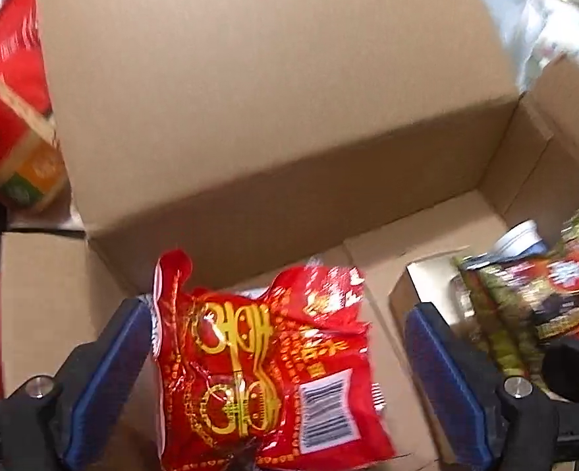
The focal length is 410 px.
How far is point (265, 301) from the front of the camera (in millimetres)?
169

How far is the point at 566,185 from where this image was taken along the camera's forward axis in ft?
0.59

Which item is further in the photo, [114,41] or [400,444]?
[400,444]

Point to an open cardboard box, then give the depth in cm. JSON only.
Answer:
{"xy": [249, 26], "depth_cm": 15.5}

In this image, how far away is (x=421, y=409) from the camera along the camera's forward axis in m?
0.19

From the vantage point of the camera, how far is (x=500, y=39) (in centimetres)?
18.1

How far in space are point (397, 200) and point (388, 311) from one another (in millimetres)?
63

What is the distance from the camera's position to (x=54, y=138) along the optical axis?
17.2 centimetres

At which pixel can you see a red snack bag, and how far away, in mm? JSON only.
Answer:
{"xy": [269, 375], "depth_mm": 149}

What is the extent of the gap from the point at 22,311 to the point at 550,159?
250 mm

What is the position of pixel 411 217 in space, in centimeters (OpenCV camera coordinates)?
(7.7, -1.1, 24.8)

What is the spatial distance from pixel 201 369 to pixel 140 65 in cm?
12.2

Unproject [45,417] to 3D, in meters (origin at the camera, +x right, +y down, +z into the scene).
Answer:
(-0.048, 0.038, 0.064)

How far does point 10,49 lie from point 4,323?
243mm

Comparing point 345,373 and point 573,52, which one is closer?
point 345,373

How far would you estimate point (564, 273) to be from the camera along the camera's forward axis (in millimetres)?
123

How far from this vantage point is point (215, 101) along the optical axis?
0.512 ft

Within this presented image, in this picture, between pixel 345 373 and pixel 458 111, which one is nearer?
pixel 345 373

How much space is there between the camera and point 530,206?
215 mm
